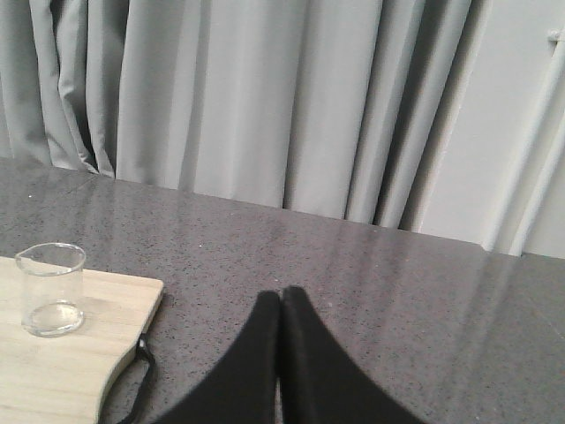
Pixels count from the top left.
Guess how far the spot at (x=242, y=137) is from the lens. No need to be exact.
28 in
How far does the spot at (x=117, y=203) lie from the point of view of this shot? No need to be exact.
26 in
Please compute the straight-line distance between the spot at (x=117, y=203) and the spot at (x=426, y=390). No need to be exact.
19 in
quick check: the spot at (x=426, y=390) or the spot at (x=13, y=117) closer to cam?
the spot at (x=426, y=390)
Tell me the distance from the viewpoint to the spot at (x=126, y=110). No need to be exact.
27 in
